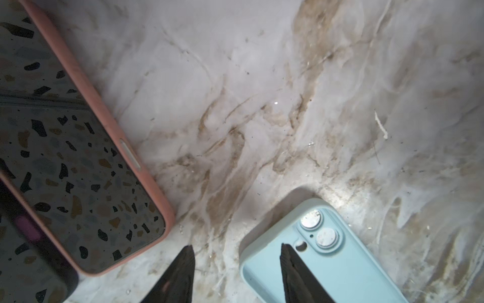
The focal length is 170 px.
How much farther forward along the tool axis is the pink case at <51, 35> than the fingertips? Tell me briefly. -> That'd be 51 mm.
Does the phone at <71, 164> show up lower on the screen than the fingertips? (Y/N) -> N.
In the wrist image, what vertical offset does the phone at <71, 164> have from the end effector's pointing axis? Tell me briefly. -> It's 39 mm up.
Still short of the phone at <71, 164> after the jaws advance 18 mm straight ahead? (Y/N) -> Y
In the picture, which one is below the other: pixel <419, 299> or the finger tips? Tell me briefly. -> In the picture, pixel <419, 299> is below the finger tips.
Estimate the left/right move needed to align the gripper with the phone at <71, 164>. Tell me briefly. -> Estimate: 100 mm left.
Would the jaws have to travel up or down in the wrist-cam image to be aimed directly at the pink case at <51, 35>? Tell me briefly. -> Up, in its own frame.
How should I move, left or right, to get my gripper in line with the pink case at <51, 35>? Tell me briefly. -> That's left.
